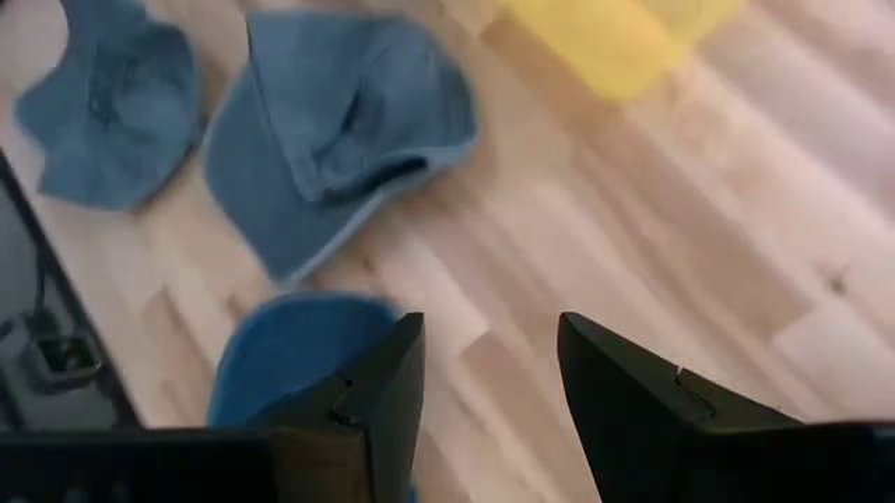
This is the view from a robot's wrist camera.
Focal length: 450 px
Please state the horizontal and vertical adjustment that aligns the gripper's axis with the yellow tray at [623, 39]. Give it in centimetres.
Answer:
right by 10.4, up by 8.5
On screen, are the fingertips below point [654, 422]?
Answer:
No.
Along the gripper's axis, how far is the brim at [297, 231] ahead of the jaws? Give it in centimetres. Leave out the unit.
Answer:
25.3
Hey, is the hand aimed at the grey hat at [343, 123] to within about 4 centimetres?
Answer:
No.
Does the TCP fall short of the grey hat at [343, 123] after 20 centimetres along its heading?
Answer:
Yes.
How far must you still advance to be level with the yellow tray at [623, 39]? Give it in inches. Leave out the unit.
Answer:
9.8
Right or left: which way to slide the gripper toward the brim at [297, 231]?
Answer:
left
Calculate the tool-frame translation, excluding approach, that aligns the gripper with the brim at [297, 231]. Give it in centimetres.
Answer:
left by 14.0, down by 5.5
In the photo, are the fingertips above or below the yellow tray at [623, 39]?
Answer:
Below.
